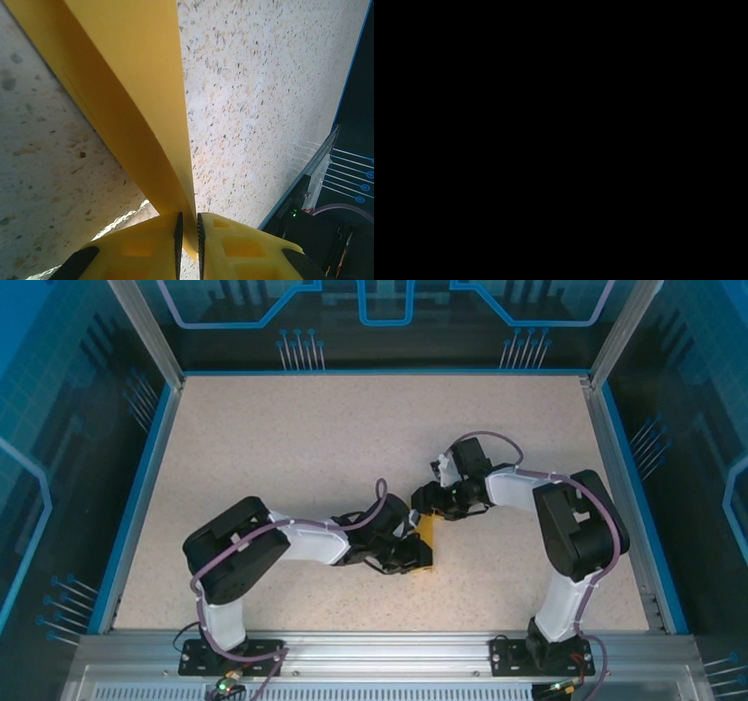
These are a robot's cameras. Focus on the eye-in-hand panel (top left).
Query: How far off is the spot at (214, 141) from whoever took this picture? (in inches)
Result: 5.0
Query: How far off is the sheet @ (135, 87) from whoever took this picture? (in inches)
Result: 2.4
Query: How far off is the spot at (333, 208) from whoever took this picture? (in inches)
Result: 13.9
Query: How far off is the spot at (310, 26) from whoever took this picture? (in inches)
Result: 7.3
